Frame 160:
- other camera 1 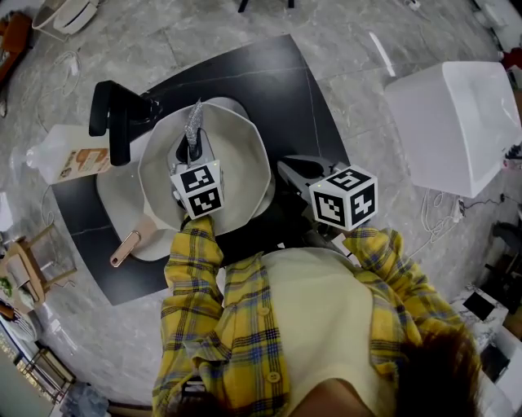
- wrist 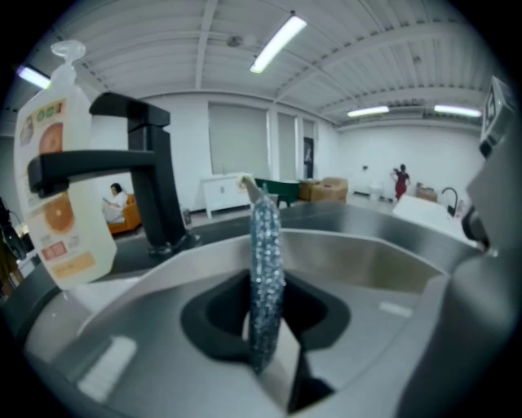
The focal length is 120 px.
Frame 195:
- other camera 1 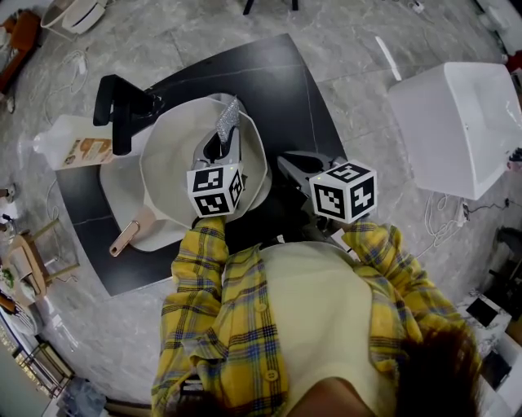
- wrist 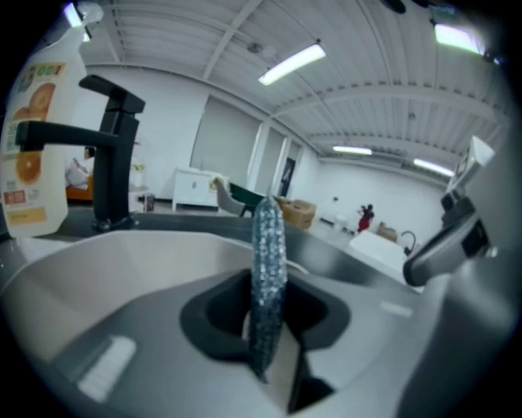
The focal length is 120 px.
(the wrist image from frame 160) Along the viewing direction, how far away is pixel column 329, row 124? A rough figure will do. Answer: 3.7 m
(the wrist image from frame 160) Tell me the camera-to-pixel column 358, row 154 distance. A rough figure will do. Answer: 3.6 m
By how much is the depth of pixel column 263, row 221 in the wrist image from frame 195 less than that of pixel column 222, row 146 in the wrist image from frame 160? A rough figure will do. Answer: 2.5 m
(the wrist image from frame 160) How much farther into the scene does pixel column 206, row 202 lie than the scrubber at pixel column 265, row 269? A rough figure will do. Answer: 2.2 m
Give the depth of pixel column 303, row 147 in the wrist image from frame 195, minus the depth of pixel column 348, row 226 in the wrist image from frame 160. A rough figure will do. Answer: 3.8 m
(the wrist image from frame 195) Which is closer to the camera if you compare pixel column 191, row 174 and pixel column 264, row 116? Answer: pixel column 191, row 174
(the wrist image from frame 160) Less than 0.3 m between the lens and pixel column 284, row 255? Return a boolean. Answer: true
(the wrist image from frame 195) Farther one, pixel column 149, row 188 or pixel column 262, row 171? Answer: pixel column 262, row 171
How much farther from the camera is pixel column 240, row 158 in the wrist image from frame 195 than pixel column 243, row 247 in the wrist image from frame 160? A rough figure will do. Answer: 2.9 m
